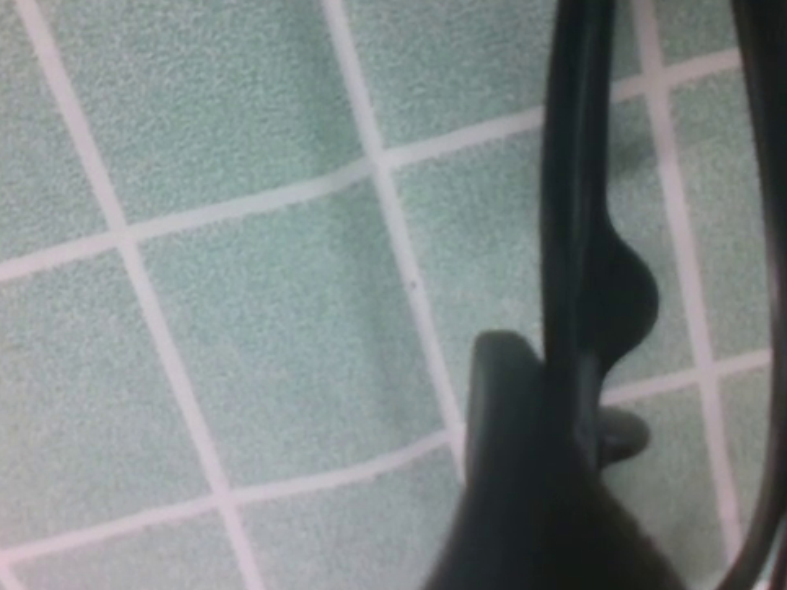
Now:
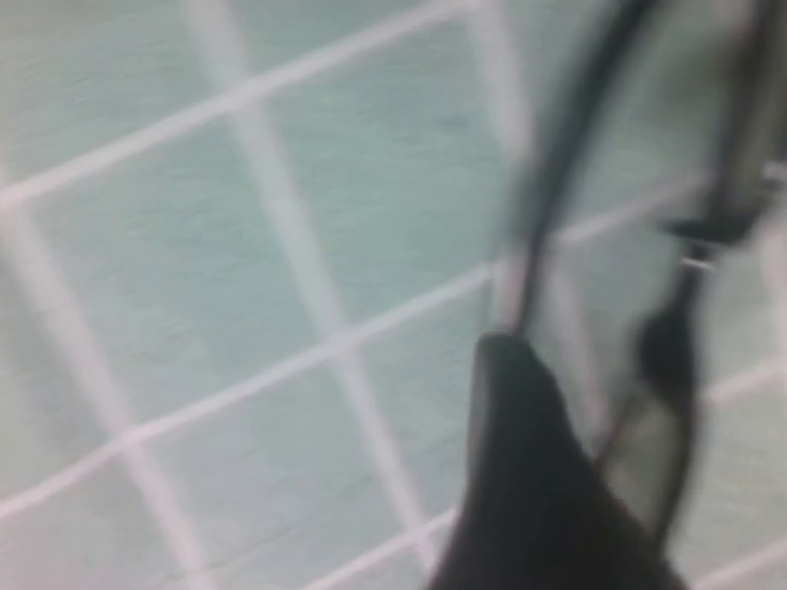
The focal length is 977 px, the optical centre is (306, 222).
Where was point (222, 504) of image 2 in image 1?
hidden
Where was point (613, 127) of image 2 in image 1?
out of view
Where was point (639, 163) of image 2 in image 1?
out of view
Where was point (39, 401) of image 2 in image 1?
[384, 375]
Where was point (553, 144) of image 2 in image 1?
out of view
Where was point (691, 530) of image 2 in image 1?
out of view
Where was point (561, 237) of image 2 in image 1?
out of view
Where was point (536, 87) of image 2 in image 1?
out of view
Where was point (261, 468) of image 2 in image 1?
hidden
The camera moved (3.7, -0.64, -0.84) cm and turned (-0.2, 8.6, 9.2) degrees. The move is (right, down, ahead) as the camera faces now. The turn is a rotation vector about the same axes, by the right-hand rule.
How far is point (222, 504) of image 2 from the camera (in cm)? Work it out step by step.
Match in image 1: hidden, so can't triangulate
Depth: about 17.8 cm
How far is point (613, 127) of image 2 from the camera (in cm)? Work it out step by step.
Match in image 1: out of view, so can't triangulate
Depth: about 16.8 cm
